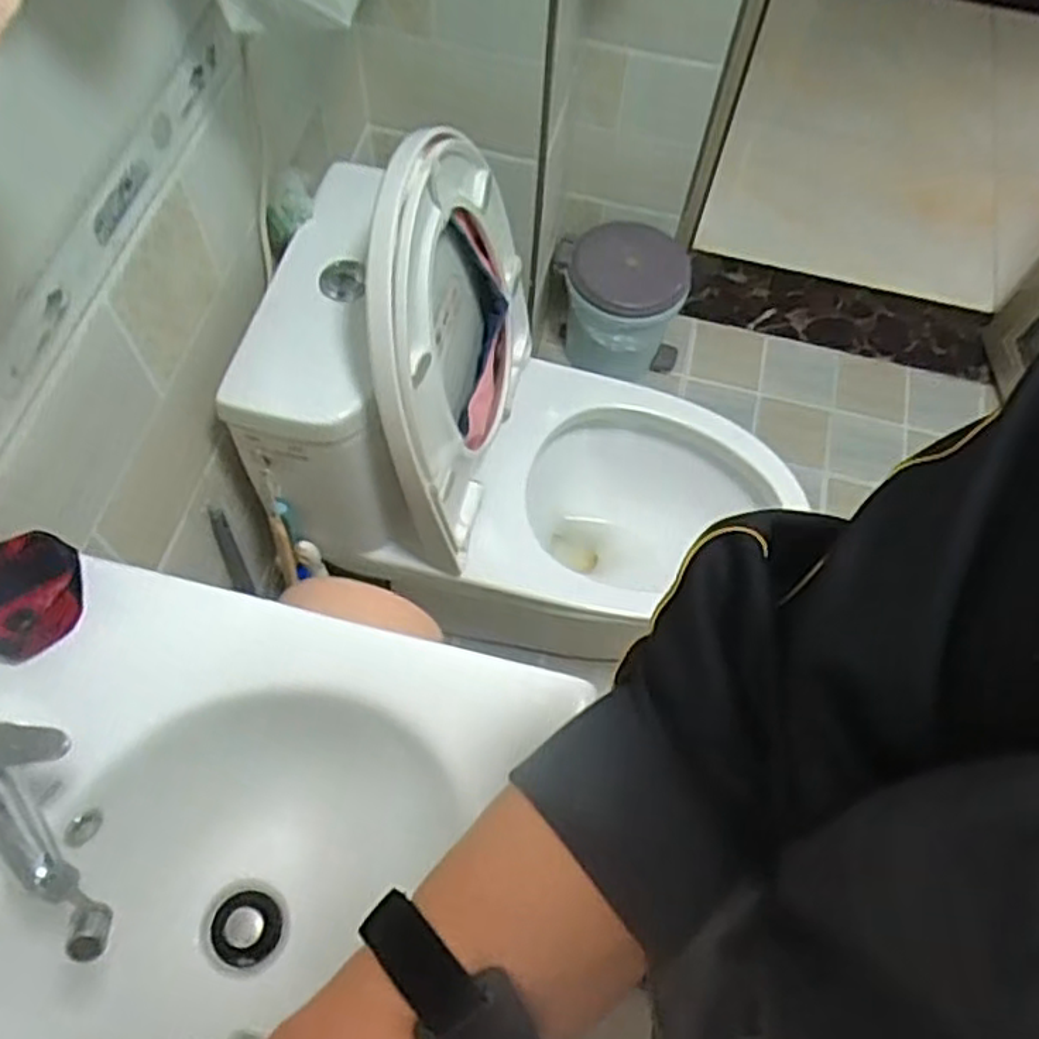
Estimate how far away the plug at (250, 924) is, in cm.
72.3
